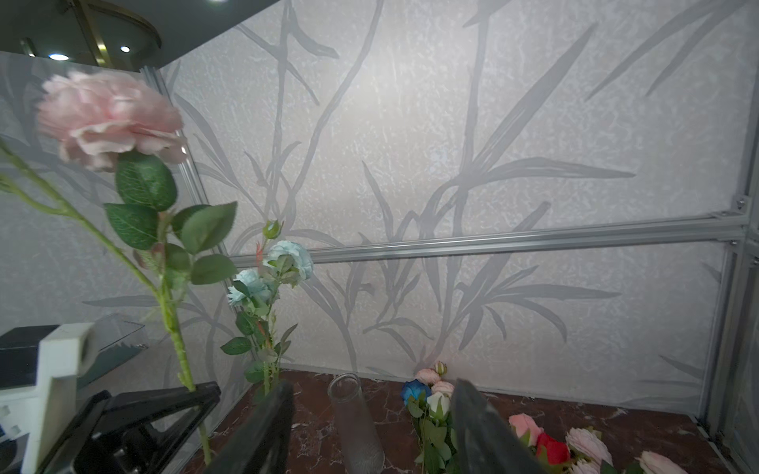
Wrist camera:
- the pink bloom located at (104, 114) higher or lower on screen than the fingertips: higher
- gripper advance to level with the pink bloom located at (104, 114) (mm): 119
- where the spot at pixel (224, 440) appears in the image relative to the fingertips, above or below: below
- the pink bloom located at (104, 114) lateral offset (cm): 16.1 to the left
